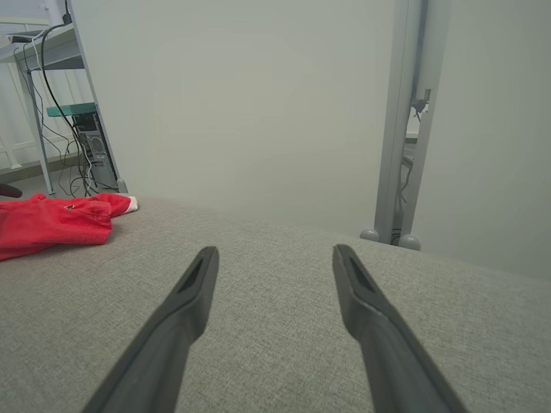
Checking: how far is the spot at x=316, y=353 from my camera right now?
About 6.1 inches from the camera.

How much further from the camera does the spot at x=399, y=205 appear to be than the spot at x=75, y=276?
The gap is 12.1 inches.

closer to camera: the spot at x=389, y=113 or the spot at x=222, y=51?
The spot at x=389, y=113, by the look of it.

